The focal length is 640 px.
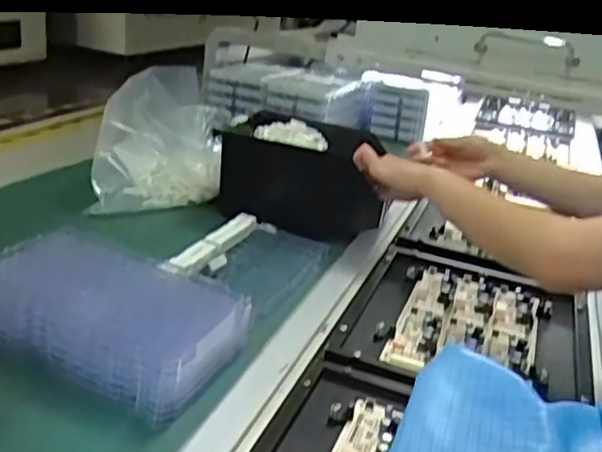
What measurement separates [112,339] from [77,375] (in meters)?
0.043

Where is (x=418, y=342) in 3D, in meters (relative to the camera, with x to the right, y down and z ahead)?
(0.114, 0.113, 0.621)

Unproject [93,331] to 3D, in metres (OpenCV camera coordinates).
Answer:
(-0.158, 0.080, 0.488)

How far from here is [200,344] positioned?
50.5 cm

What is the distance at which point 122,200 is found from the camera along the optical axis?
82.6 centimetres

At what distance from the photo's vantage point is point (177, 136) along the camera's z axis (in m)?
0.871

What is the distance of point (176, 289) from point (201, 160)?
13.54 inches

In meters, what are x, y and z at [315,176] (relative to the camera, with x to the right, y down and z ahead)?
(0.018, -0.063, 0.803)

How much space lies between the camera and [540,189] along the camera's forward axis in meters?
0.853

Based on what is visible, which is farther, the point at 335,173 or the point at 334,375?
the point at 335,173

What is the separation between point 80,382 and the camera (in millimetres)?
492

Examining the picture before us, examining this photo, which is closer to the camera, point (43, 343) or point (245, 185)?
point (43, 343)

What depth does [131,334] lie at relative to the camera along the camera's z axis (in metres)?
0.485

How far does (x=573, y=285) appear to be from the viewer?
589mm

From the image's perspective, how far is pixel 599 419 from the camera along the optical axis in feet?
1.009

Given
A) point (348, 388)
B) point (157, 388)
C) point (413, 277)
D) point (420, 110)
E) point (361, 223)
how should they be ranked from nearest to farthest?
1. point (157, 388)
2. point (348, 388)
3. point (413, 277)
4. point (361, 223)
5. point (420, 110)

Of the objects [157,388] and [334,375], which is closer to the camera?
[157,388]

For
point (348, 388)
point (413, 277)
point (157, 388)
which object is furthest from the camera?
point (413, 277)

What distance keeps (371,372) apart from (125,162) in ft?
1.712

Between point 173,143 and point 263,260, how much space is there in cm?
25.5

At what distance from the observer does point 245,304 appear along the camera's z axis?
0.560 meters

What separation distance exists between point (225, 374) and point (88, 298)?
134 millimetres

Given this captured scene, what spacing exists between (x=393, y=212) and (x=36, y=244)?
1.561ft
